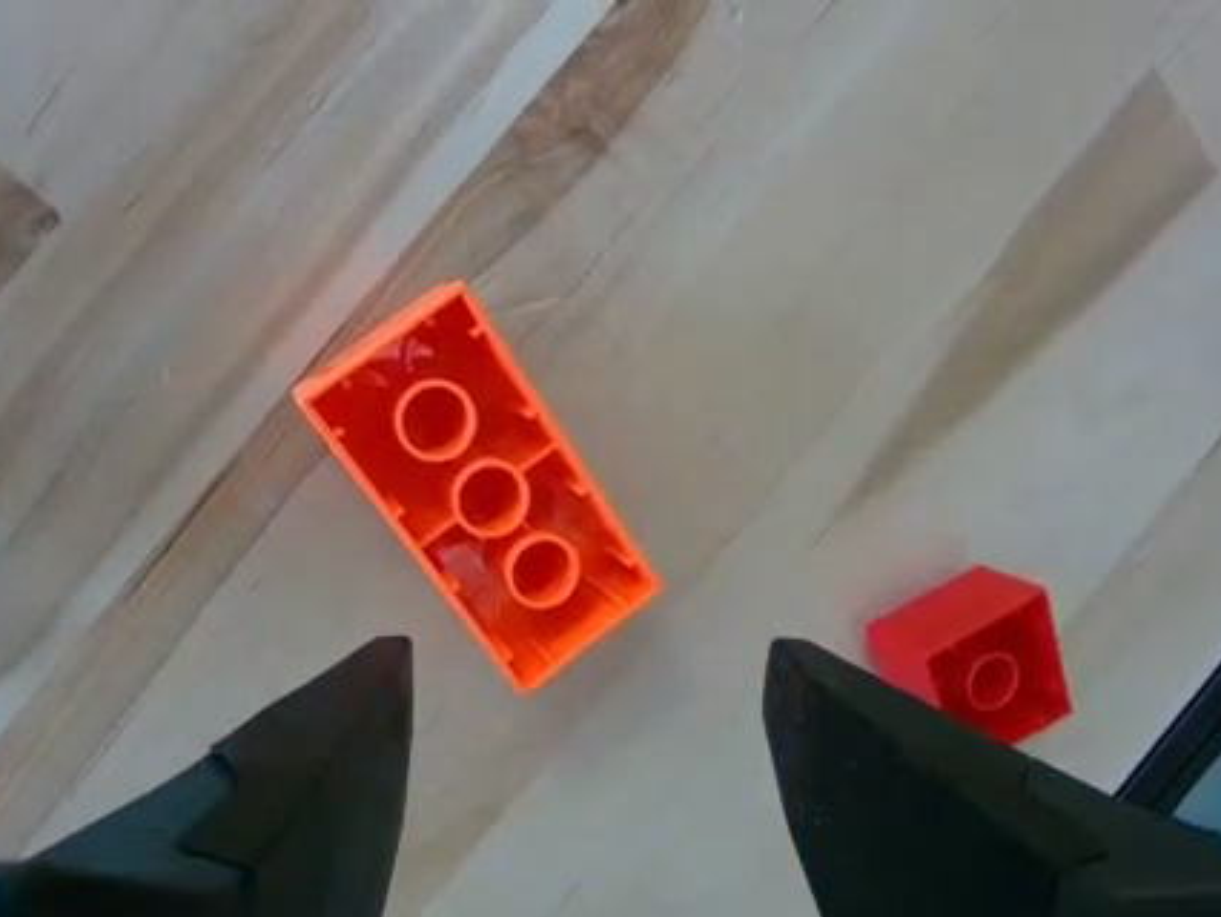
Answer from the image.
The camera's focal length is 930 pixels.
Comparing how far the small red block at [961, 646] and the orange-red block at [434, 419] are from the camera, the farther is the small red block.
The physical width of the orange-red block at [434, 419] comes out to 3 cm.
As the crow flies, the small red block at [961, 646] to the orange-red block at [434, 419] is 12 cm.
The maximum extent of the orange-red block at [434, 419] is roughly 6 cm.
